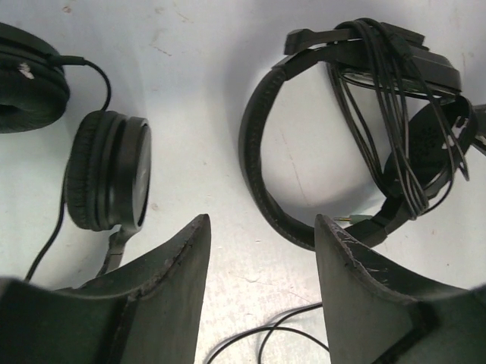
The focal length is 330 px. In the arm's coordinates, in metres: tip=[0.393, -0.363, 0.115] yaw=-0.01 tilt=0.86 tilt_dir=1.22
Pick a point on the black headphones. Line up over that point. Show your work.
Black headphones: at (5, 85)
Spot straight below the gripper: (216, 195)
Gap right in the picture ~ -0.107 m
Gap up in the picture ~ 0.061 m
Picture right, in the arm's axes = (cos(yaw), sin(yaw)) = (cos(-0.01), sin(-0.01)) = (1.000, -0.010)
Picture up, in the arm's axes = (-sin(yaw), cos(yaw)) = (0.010, 1.000)
Move = gap right * picture right + gap up * picture up = -0.107 * (1.000, -0.010) + 0.061 * (0.010, 1.000) = (-0.106, 0.062) m
New position = tip + move = (0.393, -0.363) + (-0.106, 0.062) = (0.287, -0.301) m
Length of the move = sqrt((-0.106)**2 + 0.062**2) = 0.123 m
Lined up before moving (within 0.02 m)? 0.123 >= 0.02, so no
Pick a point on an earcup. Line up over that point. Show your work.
Earcup: at (86, 155)
Spot straight below the gripper: (216, 195)
Gap right in the picture ~ -0.076 m
Gap up in the picture ~ 0.030 m
Picture right, in the arm's axes = (cos(yaw), sin(yaw)) = (cos(-0.01), sin(-0.01)) = (1.000, -0.010)
Picture up, in the arm's axes = (-sin(yaw), cos(yaw)) = (0.010, 1.000)
Move = gap right * picture right + gap up * picture up = -0.076 * (1.000, -0.010) + 0.030 * (0.010, 1.000) = (-0.076, 0.031) m
New position = tip + move = (0.393, -0.363) + (-0.076, 0.031) = (0.317, -0.332) m
Length of the move = sqrt((-0.076)**2 + 0.031**2) = 0.082 m
Lined up before moving (within 0.02 m)? 0.082 >= 0.02, so no
